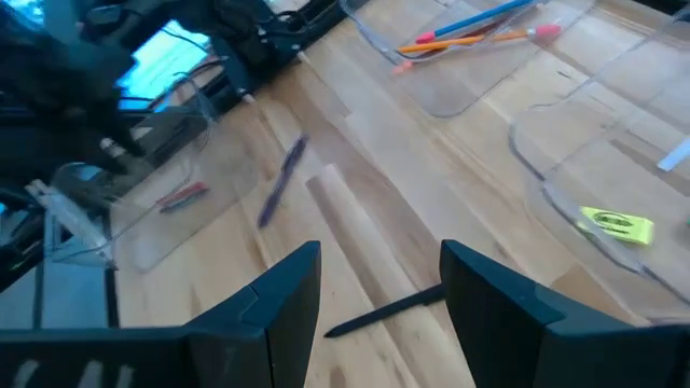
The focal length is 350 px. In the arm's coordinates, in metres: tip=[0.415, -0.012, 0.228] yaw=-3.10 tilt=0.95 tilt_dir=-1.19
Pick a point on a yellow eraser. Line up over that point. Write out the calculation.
Yellow eraser: pixel (617, 225)
Where the gripper would land: (480, 340)
Error right in the image: about 0.124 m
Error up in the image: about 0.082 m
Image right, in the arm's axes = (cos(yaw), sin(yaw)) = (cos(-3.10), sin(-3.10)) = (-0.999, -0.042)
Image up, in the arm's axes = (-sin(yaw), cos(yaw)) = (0.042, -0.999)
Move = error right * image right + error up * image up = 0.124 * (-0.999, -0.042) + 0.082 * (0.042, -0.999) = (-0.120, -0.087) m
New position = tip + move = (0.415, -0.012) + (-0.120, -0.087) = (0.295, -0.099) m
Distance to move = sqrt((-0.120)^2 + (-0.087)^2) = 0.148 m
Already lined up (within 0.02 m)? 0.148 >= 0.02, so no
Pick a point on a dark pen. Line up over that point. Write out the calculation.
Dark pen: pixel (383, 310)
Where the gripper would land: (480, 340)
Error right in the image: about -0.084 m
Error up in the image: about 0.031 m
Image right, in the arm's axes = (cos(yaw), sin(yaw)) = (cos(-3.10), sin(-3.10)) = (-0.999, -0.042)
Image up, in the arm's axes = (-sin(yaw), cos(yaw)) = (0.042, -0.999)
Move = error right * image right + error up * image up = -0.084 * (-0.999, -0.042) + 0.031 * (0.042, -0.999) = (0.085, -0.027) m
New position = tip + move = (0.415, -0.012) + (0.085, -0.027) = (0.500, -0.039) m
Distance to move = sqrt(0.085^2 + (-0.027)^2) = 0.089 m
Already lined up (within 0.02 m)? 0.089 >= 0.02, so no
